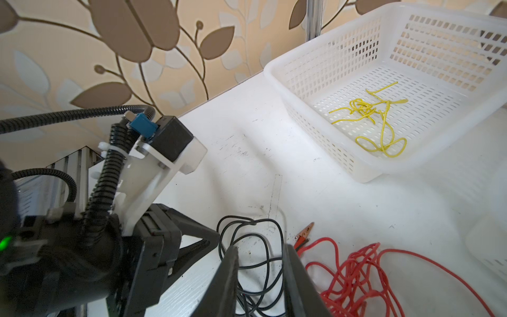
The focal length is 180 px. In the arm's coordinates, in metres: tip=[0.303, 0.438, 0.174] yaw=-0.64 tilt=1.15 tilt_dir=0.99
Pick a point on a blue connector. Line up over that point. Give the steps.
Blue connector: at (141, 124)
Where the gripper would land: (277, 285)
Error right in the picture ≈ -0.083 m
Error up in the picture ≈ 0.079 m
Picture right, in the arm's axes = (cos(yaw), sin(yaw)) = (cos(-0.64), sin(-0.64)) = (0.802, -0.597)
Picture up, in the arm's axes = (-sin(yaw), cos(yaw)) = (0.597, 0.802)
Move = error right × picture right + error up × picture up = -0.083 × (0.802, -0.597) + 0.079 × (0.597, 0.802) = (-0.019, 0.113) m
Goal = tip + move = (0.303, 0.438) + (-0.019, 0.113) = (0.284, 0.551) m
Length of the move = √((-0.019)² + 0.113²) = 0.115 m
Lined up before moving (within 0.02 m)? 0.115 ≥ 0.02, so no
